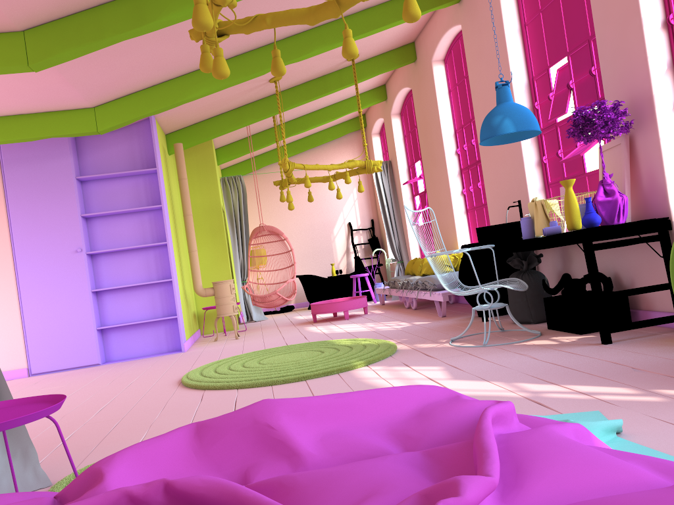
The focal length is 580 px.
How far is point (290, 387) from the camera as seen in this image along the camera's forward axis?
410 centimetres

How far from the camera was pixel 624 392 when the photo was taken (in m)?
2.81

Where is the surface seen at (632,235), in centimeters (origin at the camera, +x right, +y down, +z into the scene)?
(208, -17, 411)

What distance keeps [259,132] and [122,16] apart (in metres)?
6.21

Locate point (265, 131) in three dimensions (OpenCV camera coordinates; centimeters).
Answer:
(-132, -237, 1080)

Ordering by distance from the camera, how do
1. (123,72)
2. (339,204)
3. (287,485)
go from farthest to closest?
1. (339,204)
2. (123,72)
3. (287,485)

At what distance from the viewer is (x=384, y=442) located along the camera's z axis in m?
1.38

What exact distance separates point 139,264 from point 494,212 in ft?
14.8

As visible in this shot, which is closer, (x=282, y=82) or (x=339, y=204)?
(x=282, y=82)

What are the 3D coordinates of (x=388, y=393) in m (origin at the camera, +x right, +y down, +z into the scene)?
(0.13, 0.35, 1.53)

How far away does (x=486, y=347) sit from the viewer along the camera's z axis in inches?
181

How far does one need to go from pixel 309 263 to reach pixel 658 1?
951 cm

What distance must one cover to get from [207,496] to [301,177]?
12.3 metres

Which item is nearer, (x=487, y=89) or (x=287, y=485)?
(x=287, y=485)

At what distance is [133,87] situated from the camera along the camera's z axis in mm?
6418

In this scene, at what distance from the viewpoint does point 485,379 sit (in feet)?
11.5

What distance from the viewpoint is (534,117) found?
16.2 feet

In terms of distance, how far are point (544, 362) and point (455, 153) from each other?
5.32 meters

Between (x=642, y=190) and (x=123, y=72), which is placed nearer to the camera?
(x=642, y=190)

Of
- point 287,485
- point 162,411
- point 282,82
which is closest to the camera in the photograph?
point 287,485

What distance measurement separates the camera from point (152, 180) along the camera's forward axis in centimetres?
756

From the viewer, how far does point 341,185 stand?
43.4 ft

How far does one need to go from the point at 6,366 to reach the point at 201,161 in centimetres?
425
